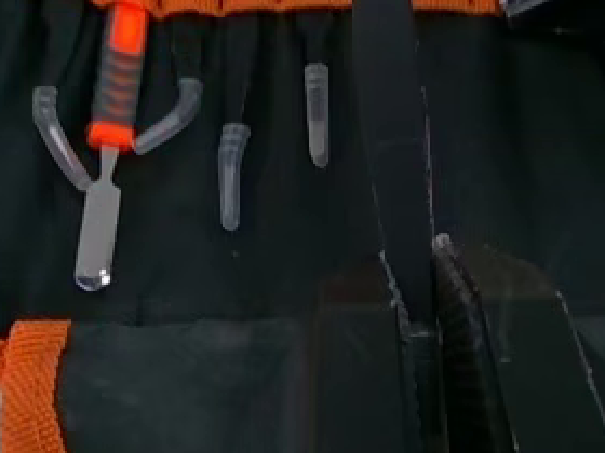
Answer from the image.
camera proximity point (85, 98) vs point (269, 328):
Point (269, 328).
measured distance the tool roll at (303, 104) to point (83, 413):
0.086 metres.
depth at the tool roll at (303, 104):
0.201 metres.
point (83, 413) range from camera:
0.155 metres.
distance camera to point (595, 206):
0.190 metres.
camera depth of point (580, 167):
0.195 metres.
